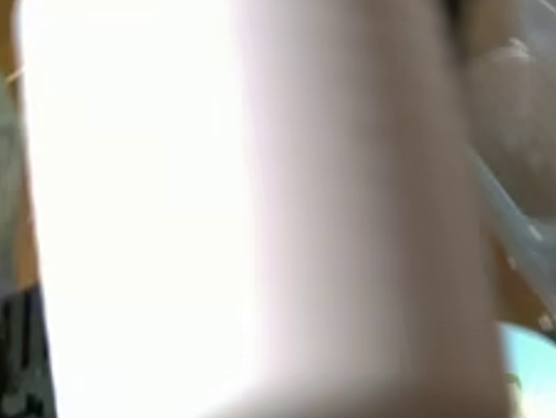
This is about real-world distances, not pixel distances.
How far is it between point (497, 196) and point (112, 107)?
433mm

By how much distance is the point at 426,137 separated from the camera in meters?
0.105

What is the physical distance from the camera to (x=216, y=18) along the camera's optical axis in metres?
0.100

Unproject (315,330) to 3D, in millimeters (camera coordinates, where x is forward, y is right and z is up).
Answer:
(87, 4, -13)

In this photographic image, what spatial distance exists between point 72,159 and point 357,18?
41 mm

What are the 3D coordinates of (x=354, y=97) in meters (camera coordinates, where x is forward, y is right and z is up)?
(0.100, 0.009, 0.014)

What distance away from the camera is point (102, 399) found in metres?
0.094

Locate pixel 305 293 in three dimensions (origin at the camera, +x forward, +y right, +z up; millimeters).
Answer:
(88, 3, -9)

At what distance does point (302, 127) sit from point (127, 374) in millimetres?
35

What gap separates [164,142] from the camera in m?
0.095

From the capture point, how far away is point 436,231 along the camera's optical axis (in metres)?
0.099

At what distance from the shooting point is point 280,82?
0.098m

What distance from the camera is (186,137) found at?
95 mm

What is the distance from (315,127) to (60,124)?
0.033 m

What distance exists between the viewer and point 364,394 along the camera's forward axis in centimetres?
8.5

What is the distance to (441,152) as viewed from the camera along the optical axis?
0.349 feet

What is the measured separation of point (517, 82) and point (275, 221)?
62.9 centimetres
